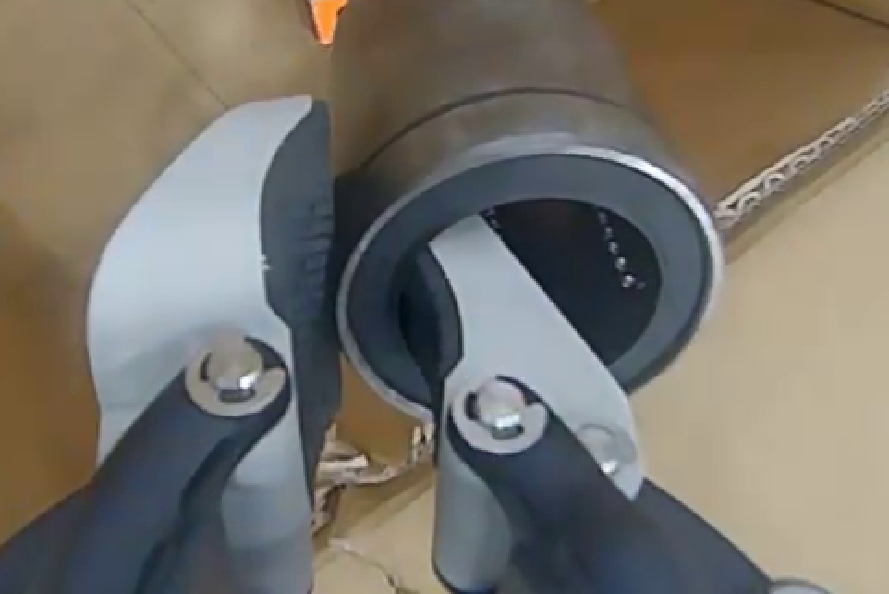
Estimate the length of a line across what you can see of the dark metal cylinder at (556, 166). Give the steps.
Actual size ~ 4.8 cm
Opposite edges: (339, 174), (678, 163)
Apparent size = sqrt((678 - 339)**2 + (174 - 163)**2) = 339 px
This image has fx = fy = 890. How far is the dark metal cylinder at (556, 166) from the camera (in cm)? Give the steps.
Depth = focal length * actual size / apparent size = 890 * 4.8 / 339 = 12.6 cm
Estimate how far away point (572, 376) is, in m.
0.101
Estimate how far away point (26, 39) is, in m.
0.322
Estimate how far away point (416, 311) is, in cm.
12.4
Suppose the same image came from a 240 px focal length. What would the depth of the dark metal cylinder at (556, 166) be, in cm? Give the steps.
Depth = focal length * actual size / apparent size = 240 * 4.8 / 339 = 3.4 cm
